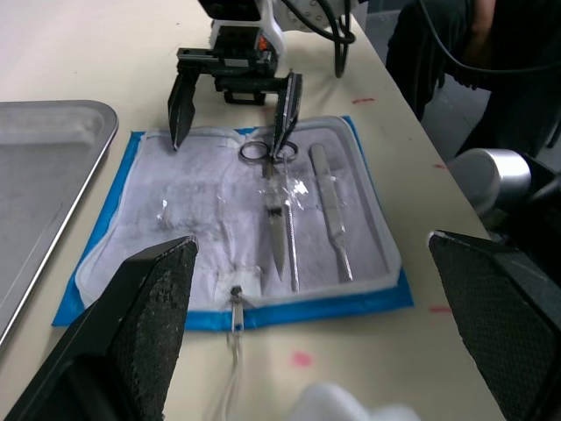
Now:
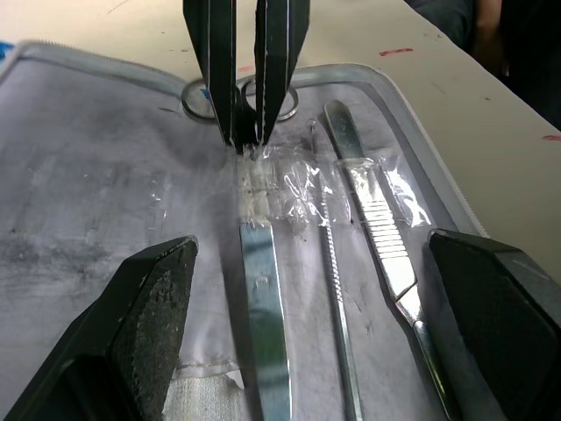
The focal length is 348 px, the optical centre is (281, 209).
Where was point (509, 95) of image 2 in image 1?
[426, 134]
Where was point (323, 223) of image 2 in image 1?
[302, 207]
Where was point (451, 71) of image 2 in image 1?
[395, 117]
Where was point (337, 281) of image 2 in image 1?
[306, 233]
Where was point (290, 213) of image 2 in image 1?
[285, 203]
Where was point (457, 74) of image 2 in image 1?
[398, 119]
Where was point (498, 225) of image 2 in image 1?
[392, 210]
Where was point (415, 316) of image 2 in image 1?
[339, 248]
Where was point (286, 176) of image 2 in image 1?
[283, 187]
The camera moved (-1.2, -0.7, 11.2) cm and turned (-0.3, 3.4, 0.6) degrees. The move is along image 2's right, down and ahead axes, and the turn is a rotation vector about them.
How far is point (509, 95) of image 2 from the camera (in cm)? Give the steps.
In image 1: (426, 134)
Lens distortion: small
Without the rotation = (426, 134) rotated by (0.3, -3.4, -0.6) degrees = (402, 132)
Parallax in x = 402 − 509 = -107 px
Pixels from centre = 402 − 281 = 121 px
Depth = (focal length × move right − pixels from centre × move ahead) / parallax = (348 × (-1.2) − 121 × 11.2) / (-107) = (-417.6 − 1355.2) / (-107) = -1772.8 / (-107) = 16.6 cm
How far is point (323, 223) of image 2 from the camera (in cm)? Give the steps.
In image 1: (302, 207)
Lens distortion: small
Without the rotation = (302, 207) rotated by (0.3, -3.4, -0.6) degrees = (281, 205)
Parallax in x = 281 − 323 = -42 px
Pixels from centre = 281 − 281 = 0 px
Depth = (focal length × move right − pixels from centre × move ahead) / parallax = (348 × (-1.2) − 0 × 11.2) / (-42) = (-417.6 − 0) / (-42) = -417.6 / (-42) = 9.9 cm
